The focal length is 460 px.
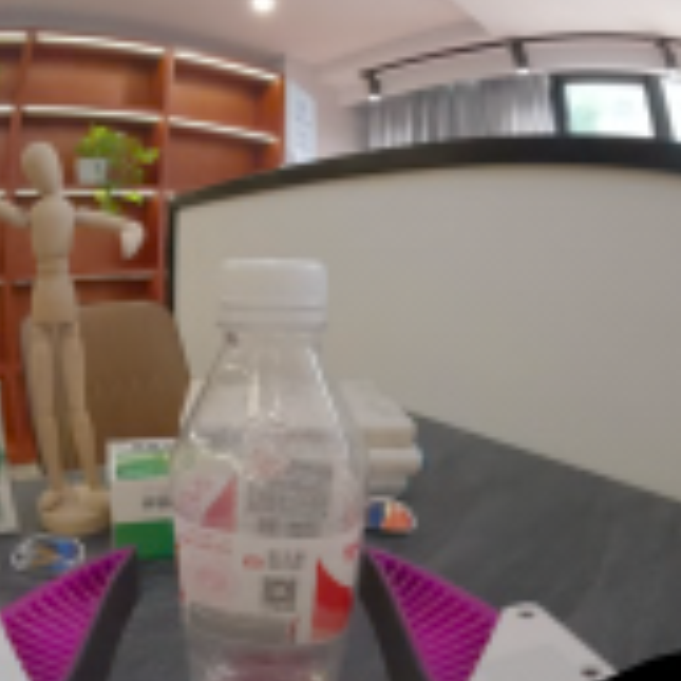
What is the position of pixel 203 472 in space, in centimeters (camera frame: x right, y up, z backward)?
(-3.7, -3.6, -11.8)

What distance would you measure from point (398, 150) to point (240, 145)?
2265 millimetres

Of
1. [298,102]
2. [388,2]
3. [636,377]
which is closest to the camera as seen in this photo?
[636,377]

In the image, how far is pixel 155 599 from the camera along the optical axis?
0.869ft

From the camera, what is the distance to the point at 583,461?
0.53 metres

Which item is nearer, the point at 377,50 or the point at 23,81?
the point at 23,81

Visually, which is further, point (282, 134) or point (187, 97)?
point (282, 134)

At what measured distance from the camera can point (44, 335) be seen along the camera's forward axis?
0.31 m

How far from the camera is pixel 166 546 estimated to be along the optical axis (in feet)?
1.02

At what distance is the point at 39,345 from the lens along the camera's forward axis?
305 millimetres

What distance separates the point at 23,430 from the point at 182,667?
7.261 feet

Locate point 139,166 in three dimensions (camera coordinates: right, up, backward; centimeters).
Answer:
(-94.9, 88.8, -202.3)

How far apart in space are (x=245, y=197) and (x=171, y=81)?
1653 mm

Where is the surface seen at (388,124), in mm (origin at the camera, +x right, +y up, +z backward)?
(383, 1470, -2910)

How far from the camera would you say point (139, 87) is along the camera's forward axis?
2.16m

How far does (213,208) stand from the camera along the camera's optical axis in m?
1.13

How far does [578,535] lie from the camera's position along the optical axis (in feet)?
1.24

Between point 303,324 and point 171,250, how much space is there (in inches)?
51.30

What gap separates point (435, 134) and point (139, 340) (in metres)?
2.41

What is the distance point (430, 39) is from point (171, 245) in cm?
205.7

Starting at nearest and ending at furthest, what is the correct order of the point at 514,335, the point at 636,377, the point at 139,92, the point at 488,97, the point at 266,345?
the point at 266,345, the point at 636,377, the point at 514,335, the point at 139,92, the point at 488,97

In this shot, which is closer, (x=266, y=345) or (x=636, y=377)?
(x=266, y=345)

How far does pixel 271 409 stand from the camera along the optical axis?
122 millimetres
